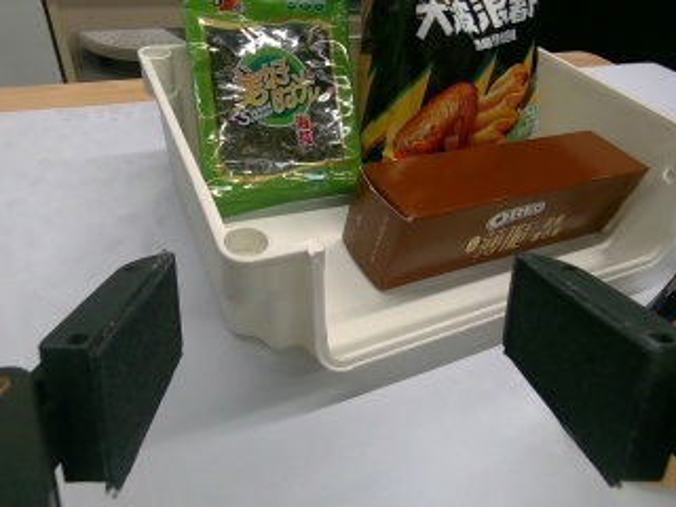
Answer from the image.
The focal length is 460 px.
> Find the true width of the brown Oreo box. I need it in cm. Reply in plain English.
That'd be about 6.5 cm.
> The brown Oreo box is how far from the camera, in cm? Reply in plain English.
Its depth is about 23.3 cm.
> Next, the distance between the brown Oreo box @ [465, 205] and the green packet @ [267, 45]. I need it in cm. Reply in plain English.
They're about 15.5 cm apart.
